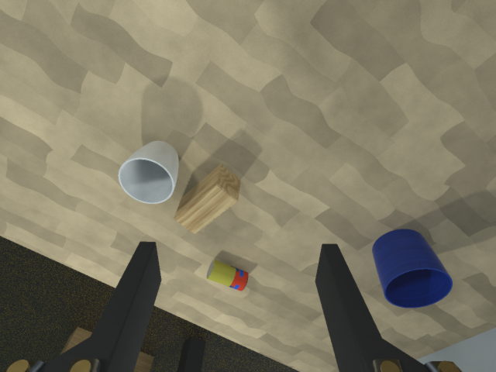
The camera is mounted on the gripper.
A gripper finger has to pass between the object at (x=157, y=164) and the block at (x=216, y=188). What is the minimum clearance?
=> 0.9 inches
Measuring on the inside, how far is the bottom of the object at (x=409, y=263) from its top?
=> 2.3 inches
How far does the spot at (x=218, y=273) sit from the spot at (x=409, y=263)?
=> 8.7 inches
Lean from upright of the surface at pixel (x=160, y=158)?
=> 4 degrees
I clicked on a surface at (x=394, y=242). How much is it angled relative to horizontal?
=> 86 degrees
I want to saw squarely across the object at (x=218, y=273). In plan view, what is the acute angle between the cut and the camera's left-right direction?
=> 68 degrees
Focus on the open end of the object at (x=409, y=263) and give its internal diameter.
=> 2.6 inches
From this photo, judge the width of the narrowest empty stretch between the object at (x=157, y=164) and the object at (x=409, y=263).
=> 9.6 inches
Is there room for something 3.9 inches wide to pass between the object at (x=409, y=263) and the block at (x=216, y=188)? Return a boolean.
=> true
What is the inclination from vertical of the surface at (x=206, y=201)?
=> 90 degrees
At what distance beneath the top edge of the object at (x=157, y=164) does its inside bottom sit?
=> 1.8 inches
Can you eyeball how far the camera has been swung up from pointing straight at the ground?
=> 35 degrees
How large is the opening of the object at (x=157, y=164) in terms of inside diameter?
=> 1.9 inches
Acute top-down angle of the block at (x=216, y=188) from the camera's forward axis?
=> 41 degrees
